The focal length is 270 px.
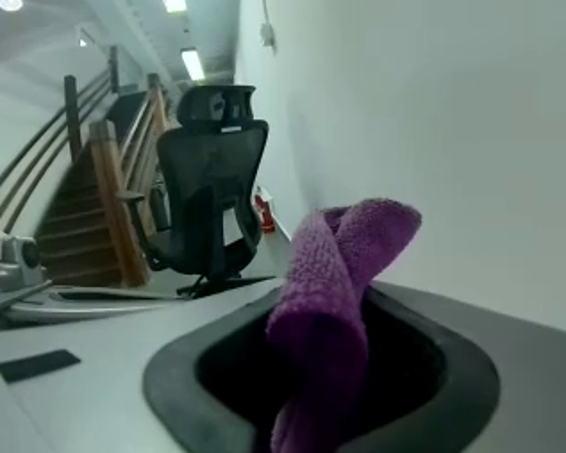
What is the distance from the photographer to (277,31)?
36.52 inches

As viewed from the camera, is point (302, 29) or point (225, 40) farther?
point (225, 40)

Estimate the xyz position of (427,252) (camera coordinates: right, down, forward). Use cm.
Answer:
(24.9, 5.6, 44.3)

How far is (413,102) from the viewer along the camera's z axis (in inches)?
13.40

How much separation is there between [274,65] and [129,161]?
192.7 centimetres

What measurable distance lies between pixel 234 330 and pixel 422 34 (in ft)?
1.27

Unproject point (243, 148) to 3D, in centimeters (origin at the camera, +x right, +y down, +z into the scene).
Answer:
(-17.0, -31.4, 110.1)

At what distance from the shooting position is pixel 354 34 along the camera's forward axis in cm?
41.9

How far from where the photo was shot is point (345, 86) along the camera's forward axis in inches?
21.03

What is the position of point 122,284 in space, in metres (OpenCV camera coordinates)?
(-1.301, 0.518, 2.193)

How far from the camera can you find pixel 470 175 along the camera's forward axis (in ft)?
0.94

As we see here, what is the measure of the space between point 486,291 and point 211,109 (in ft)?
3.13

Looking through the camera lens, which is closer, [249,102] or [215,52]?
[249,102]

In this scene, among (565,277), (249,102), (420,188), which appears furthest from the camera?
(249,102)

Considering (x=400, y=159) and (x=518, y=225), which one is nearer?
(x=518, y=225)

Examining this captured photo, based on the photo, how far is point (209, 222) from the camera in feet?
3.79

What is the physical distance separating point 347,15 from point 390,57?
0.577 ft

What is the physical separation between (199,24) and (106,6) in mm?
1026

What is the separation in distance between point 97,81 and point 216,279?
369.4 centimetres

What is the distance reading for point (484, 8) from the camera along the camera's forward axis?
0.539 feet

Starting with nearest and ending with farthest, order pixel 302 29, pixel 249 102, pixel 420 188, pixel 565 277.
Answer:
pixel 565 277 < pixel 420 188 < pixel 302 29 < pixel 249 102

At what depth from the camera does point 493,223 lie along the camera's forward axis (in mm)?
277

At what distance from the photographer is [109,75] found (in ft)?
10.79
